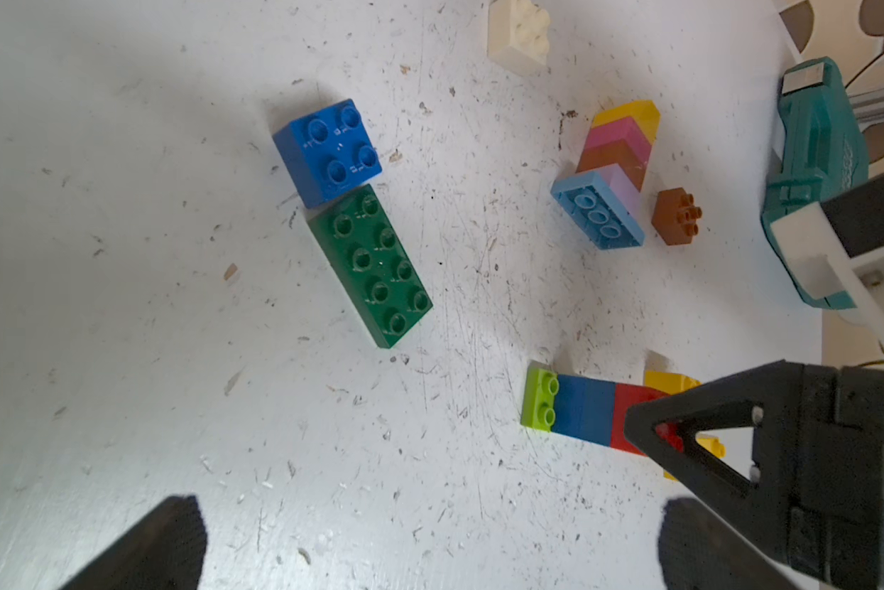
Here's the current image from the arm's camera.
gripper-frame in-plane end effector move to the green brick @ [356, 234] = left by 0.03 m, up by 0.00 m
L/R of the blue square brick @ [584, 403] w.r.t. gripper = right
remaining fingertip advance to the blue square brick @ [584, 403] = 0.14 m
